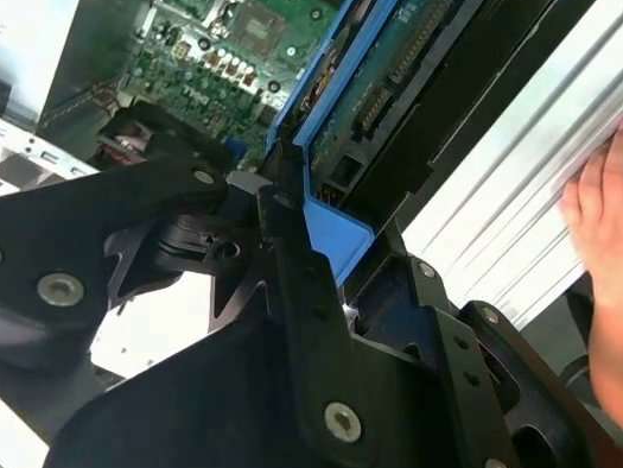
- How far is the spot at x=542, y=40 from me, looking through this camera?
1) 15.8 centimetres
2) 9.4 centimetres
3) 26.8 centimetres
- 3
- How far is the spot at x=300, y=178 from me, looking through this camera?
1) 2.8 centimetres
2) 6.1 centimetres
3) 13.2 centimetres
4) 1.3 centimetres
- 3
- How far is the spot at x=82, y=89 from me, looking through this camera?
1) 62.5 centimetres
2) 36.6 centimetres
3) 106.9 centimetres
- 2
- How far is the spot at x=552, y=190 from me, looking through this camera?
1) 50.6 centimetres
2) 11.2 centimetres
3) 23.8 centimetres
- 1
